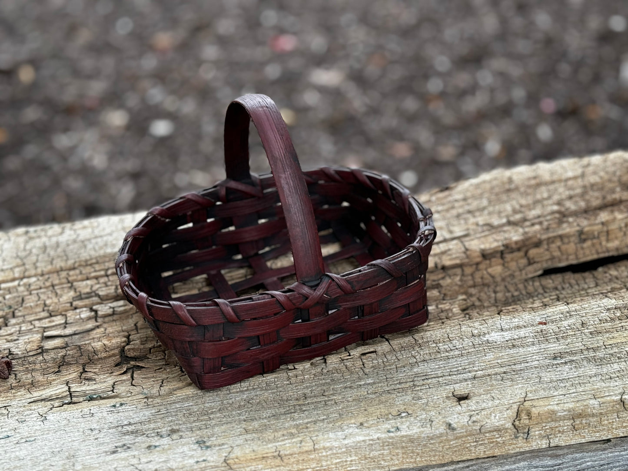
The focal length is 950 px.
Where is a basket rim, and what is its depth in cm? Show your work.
Location: (407, 251)
Opposite edges: (115, 269), (432, 218)
Apparent span = sqrt((432 - 115)^2 + (269 - 218)^2) = 321 px
True span ≈ 15.7 cm
Distance from the camera = focal length * true span / apparent span = 950 * 15.7 / 321 = 46.5 cm
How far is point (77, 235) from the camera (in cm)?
58.2
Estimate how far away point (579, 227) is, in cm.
56.4
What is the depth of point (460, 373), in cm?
46.7
